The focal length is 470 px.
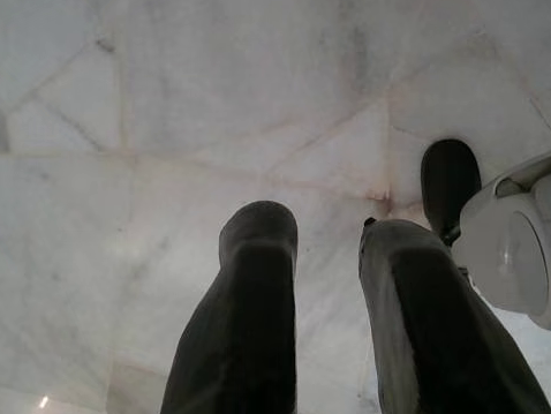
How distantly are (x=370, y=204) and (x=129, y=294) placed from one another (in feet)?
1.299

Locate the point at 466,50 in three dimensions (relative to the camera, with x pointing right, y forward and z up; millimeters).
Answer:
(247, 587, 203)

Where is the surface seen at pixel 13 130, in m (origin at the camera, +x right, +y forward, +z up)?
(-0.419, 0.750, 0.122)

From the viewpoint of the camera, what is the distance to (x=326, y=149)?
0.643 metres

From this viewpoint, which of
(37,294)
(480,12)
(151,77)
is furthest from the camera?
(37,294)

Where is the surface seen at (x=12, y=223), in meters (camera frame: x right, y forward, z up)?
(-0.429, 0.775, -0.026)

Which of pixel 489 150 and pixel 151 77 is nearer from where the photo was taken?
pixel 489 150

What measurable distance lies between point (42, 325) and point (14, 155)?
28.3cm

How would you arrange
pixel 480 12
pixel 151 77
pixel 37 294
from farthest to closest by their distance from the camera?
1. pixel 37 294
2. pixel 151 77
3. pixel 480 12

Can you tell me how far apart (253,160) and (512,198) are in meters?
0.447

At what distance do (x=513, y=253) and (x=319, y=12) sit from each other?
1.545 ft

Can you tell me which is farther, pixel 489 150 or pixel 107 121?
pixel 107 121

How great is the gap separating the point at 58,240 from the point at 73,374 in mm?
223

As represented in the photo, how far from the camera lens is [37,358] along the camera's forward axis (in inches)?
31.58

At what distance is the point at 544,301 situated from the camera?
0.769 feet

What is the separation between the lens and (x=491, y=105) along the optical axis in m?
0.590

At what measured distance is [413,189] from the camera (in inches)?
24.65

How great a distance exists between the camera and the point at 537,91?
1.890 ft

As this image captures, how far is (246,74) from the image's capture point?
0.654m

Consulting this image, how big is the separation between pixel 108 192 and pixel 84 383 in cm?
32.2

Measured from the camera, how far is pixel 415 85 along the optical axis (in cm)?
60.6

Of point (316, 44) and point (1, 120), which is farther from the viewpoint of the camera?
point (1, 120)

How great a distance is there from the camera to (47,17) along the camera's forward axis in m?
0.711
